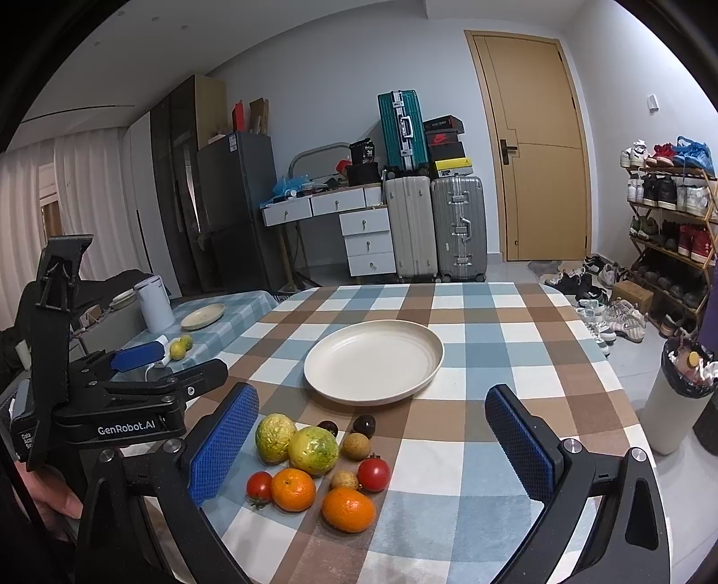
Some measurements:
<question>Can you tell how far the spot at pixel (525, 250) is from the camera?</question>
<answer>267.3 cm</answer>
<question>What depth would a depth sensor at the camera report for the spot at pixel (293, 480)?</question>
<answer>20.4 cm</answer>
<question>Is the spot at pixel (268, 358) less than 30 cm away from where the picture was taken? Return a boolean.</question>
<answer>false</answer>
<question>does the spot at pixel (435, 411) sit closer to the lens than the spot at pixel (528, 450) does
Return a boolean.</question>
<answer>false</answer>
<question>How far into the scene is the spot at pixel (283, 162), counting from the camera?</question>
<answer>256.3 cm</answer>
